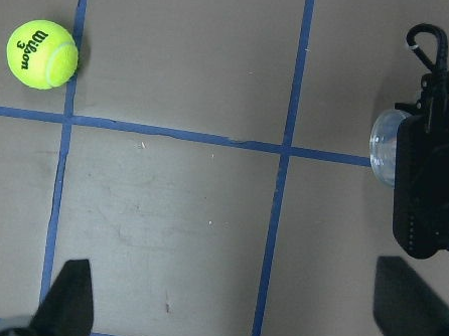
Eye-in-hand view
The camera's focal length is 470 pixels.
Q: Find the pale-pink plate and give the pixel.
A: There isn't a pale-pink plate in this view.
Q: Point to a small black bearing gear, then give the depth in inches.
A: I don't see any small black bearing gear in this image.
